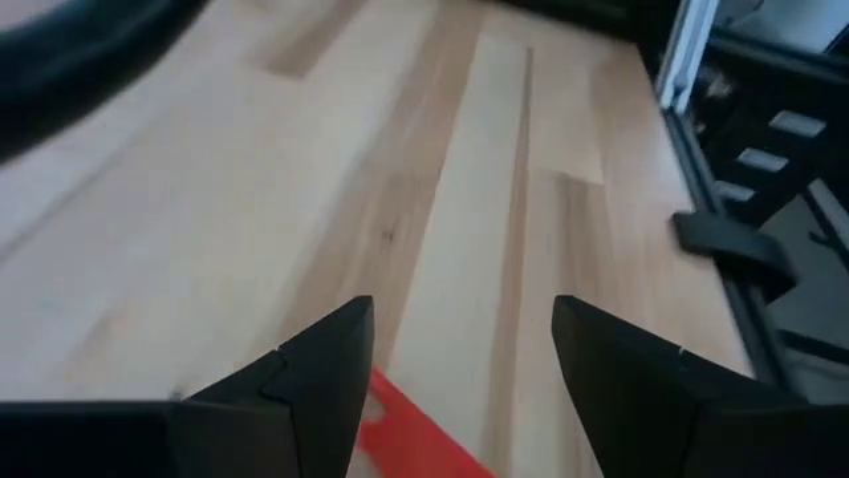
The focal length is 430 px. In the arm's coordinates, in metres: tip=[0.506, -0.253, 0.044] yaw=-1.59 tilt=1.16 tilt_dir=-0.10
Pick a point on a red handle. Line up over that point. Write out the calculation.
Red handle: at (403, 432)
Spot straight below the gripper: (435, 390)
Offset right in the image: about -0.010 m
Offset up in the image: about -0.015 m
Image right, in the arm's axes = (cos(yaw), sin(yaw)) = (cos(-1.59), sin(-1.59)) = (-0.019, -1.000)
Image up, in the arm's axes = (-sin(yaw), cos(yaw)) = (1.000, -0.019)
Move = offset right * image right + offset up * image up = -0.010 * (-0.019, -1.000) + (-0.015) * (1.000, -0.019) = (-0.015, 0.010) m
New position = tip + move = (0.506, -0.253) + (-0.015, 0.010) = (0.491, -0.243) m
Distance to move = sqrt((-0.015)^2 + 0.010^2) = 0.018 m
Lined up before moving (within 0.02 m)? 0.018 < 0.02, so yes
